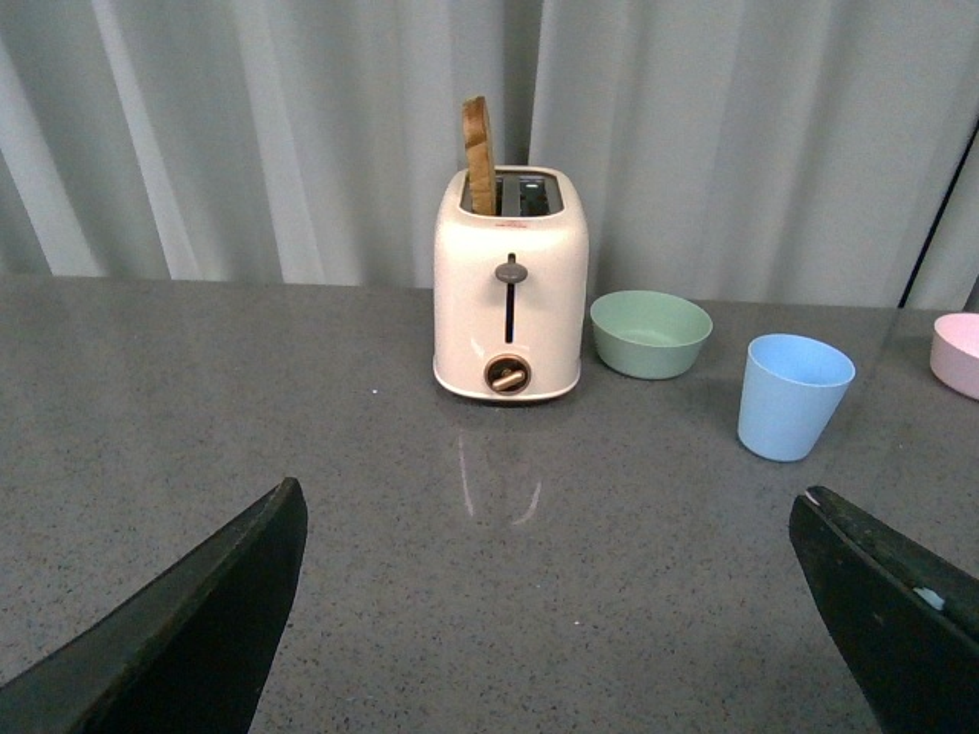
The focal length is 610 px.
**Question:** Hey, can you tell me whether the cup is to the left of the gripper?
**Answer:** No

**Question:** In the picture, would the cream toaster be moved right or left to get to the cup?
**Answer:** Right

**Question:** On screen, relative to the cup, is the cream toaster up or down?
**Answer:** Up

